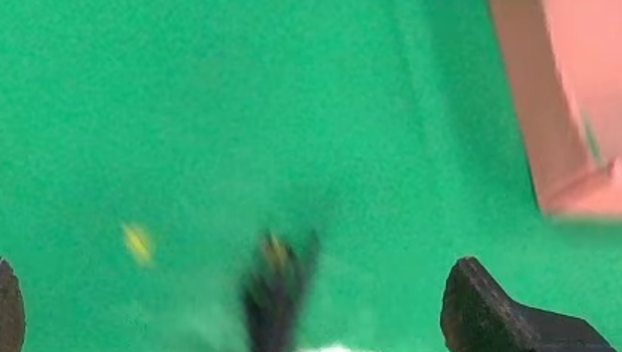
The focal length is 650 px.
At what distance from the camera does the point at (197, 18) appear (inches)? Return JSON. -> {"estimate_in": 14.7}
Could you estimate how far the point at (215, 313) is from the camera (inches)? Return JSON. -> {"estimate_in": 12.0}
Along the viewing direction, how far away is the point at (63, 63) (inches)? Return JSON. -> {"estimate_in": 13.3}
What distance is there between the point at (184, 0) and the point at (63, 63) (inches)? Return JSON. -> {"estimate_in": 3.2}
Work out how far the point at (173, 60) is from the camera's viewpoint. Give it in inches. Return JSON. -> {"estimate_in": 14.1}
Guess how far the point at (387, 60) is from the lens. Give it in inches. Return JSON. -> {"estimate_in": 15.7}
What's the depth of the point at (494, 254) in this frame (inches)? Return JSON. -> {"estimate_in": 14.3}
What depth would a depth sensor at the camera report for the point at (184, 0) (inches)? Return JSON. -> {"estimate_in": 14.8}
